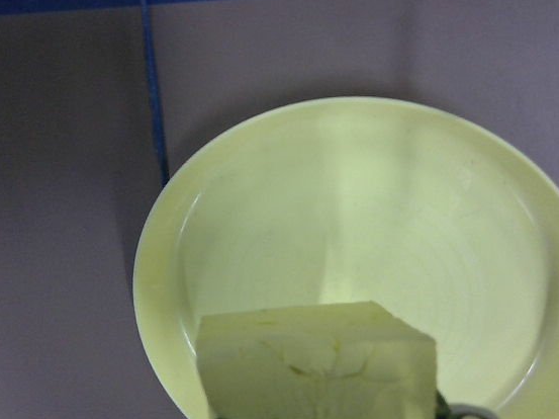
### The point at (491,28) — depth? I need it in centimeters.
18.4 centimetres

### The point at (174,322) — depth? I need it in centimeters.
24.2 centimetres

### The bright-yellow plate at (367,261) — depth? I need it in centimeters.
22.0 centimetres

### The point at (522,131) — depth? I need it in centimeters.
19.4 centimetres

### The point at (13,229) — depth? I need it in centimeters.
25.4 centimetres

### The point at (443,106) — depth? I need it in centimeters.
19.7 centimetres

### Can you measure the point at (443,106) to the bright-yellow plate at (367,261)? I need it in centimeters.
7.6 centimetres

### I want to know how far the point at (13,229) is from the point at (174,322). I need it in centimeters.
10.4 centimetres

